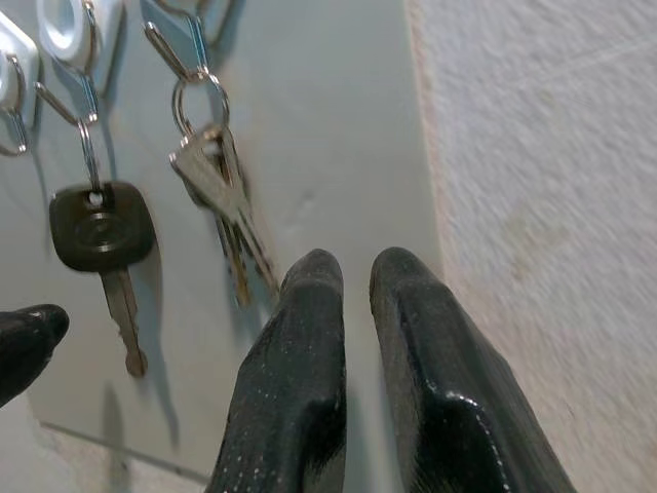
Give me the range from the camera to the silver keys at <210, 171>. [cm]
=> 12.8 cm.
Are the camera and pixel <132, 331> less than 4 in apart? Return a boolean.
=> False
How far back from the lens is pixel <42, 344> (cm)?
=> 17.8 cm.
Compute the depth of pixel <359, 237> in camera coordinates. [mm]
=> 123 mm.
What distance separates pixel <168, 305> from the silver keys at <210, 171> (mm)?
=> 74 mm.
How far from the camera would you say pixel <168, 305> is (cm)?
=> 17.6 cm.
